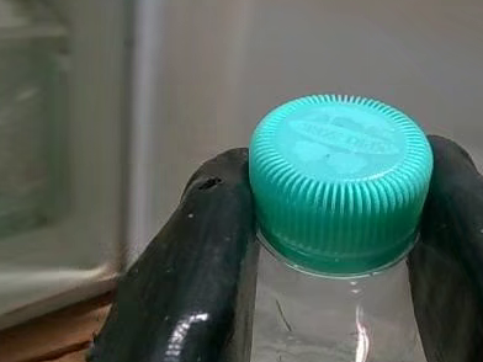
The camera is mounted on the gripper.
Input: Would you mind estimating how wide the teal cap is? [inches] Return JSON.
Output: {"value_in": 1.1}
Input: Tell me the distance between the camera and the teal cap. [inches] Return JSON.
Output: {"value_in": 3.0}
